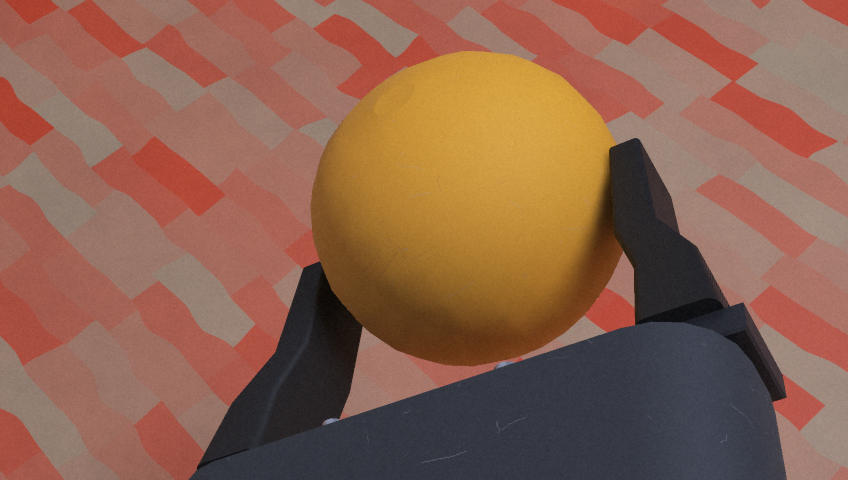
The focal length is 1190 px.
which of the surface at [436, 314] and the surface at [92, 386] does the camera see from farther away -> the surface at [92, 386]
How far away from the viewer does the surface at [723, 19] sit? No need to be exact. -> 57 cm
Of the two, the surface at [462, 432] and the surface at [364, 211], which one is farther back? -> the surface at [364, 211]
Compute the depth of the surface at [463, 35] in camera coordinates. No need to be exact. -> 58 cm
